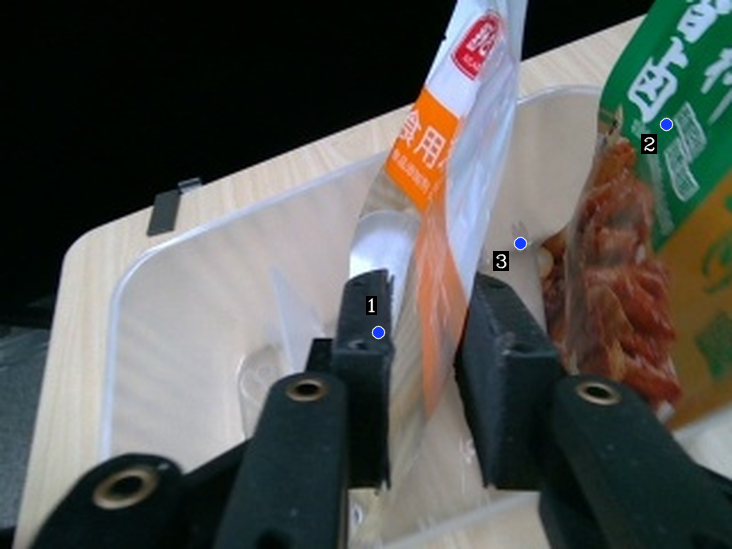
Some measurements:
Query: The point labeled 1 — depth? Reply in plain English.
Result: Roughly 8.0 centimetres from the viewpoint.
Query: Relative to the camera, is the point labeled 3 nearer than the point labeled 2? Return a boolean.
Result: false
